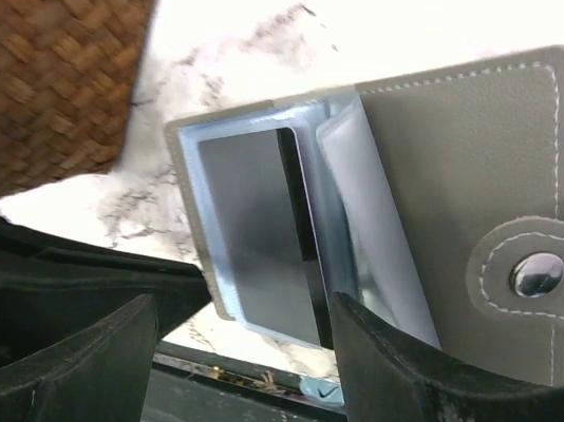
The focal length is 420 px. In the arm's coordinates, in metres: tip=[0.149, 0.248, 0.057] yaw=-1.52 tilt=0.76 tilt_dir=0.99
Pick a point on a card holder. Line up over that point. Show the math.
Card holder: pixel (478, 140)
Where the gripper would land: (279, 277)
Offset right in the image: about 0.058 m
Offset up in the image: about 0.057 m
Image right, in the arm's axes = (cos(yaw), sin(yaw)) = (cos(-1.52), sin(-1.52)) = (0.051, -0.999)
Image up, in the arm's axes = (-sin(yaw), cos(yaw)) = (0.999, 0.051)
Move = offset right * image right + offset up * image up = 0.058 * (0.051, -0.999) + 0.057 * (0.999, 0.051) = (0.060, -0.055) m
Target = tip + move = (0.149, 0.248) + (0.060, -0.055) = (0.209, 0.193) m
Distance to move = sqrt(0.060^2 + (-0.055)^2) = 0.081 m
Lined up to begin with (within 0.02 m)? 0.081 >= 0.02, so no
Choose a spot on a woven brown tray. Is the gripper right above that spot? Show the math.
Woven brown tray: pixel (27, 75)
Where the gripper would land: (279, 277)
Offset right in the image: about -0.088 m
Offset up in the image: about 0.076 m
Image right, in the arm's axes = (cos(yaw), sin(yaw)) = (cos(-1.52), sin(-1.52)) = (0.051, -0.999)
Image up, in the arm's axes = (-sin(yaw), cos(yaw)) = (0.999, 0.051)
Move = offset right * image right + offset up * image up = -0.088 * (0.051, -0.999) + 0.076 * (0.999, 0.051) = (0.071, 0.092) m
Target = tip + move = (0.149, 0.248) + (0.071, 0.092) = (0.220, 0.340) m
Distance to move = sqrt(0.071^2 + 0.092^2) = 0.116 m
Lined up (within 0.02 m)? 0.116 >= 0.02, so no
